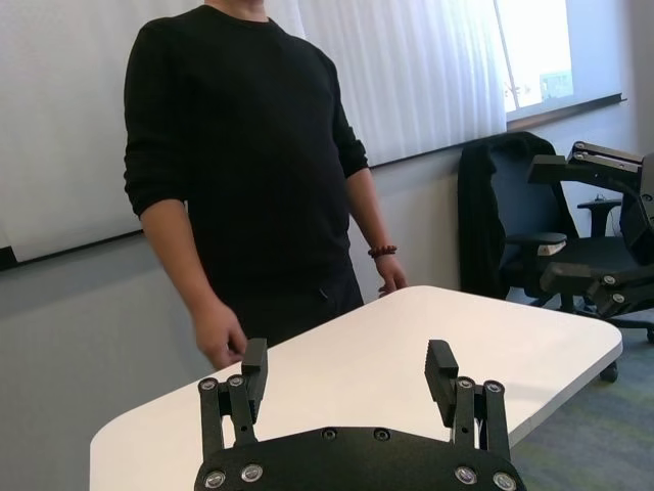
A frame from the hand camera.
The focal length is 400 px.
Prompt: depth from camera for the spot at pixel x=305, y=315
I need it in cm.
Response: 89.5 centimeters

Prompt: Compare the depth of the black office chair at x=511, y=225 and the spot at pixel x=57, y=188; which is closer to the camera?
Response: the spot at pixel x=57, y=188

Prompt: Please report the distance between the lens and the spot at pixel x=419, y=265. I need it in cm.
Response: 180.7 centimeters

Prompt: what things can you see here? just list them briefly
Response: a person, a white table, an office chair, robot grippers, window blinds

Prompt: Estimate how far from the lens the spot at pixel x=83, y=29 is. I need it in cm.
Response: 102.6 centimeters

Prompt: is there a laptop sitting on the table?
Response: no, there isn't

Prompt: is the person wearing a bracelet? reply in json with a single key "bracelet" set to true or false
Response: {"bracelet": true}

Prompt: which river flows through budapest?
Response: the danube flows through budapest.

